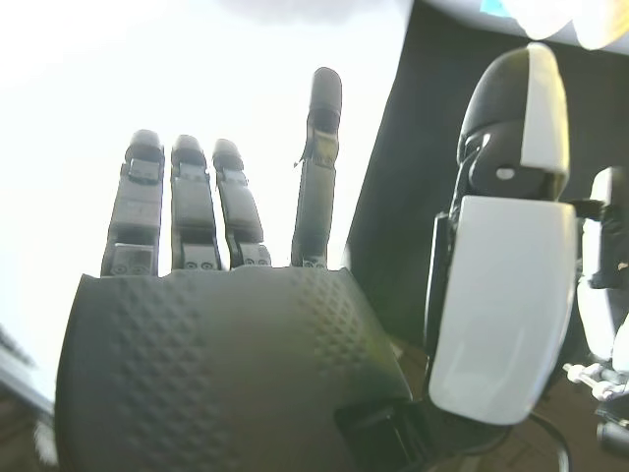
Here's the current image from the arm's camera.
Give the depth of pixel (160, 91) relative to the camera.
11 inches.
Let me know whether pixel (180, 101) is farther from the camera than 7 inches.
Yes.
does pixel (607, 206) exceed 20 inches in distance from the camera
No.
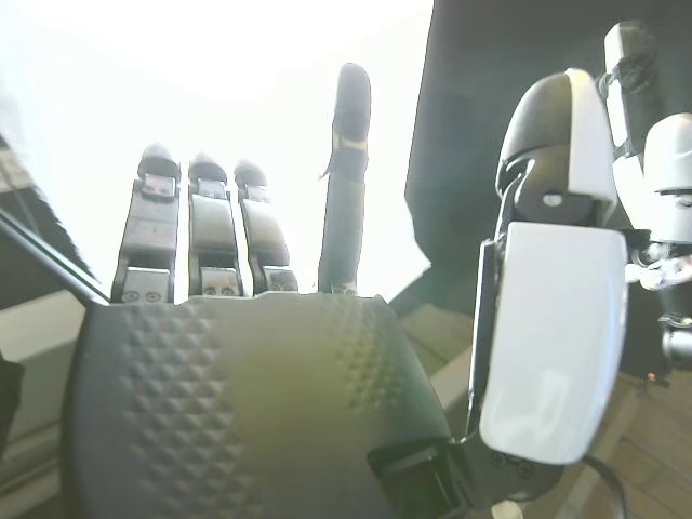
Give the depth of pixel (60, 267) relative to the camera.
14 inches.
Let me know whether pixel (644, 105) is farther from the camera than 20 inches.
No.
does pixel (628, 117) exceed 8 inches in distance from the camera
Yes.
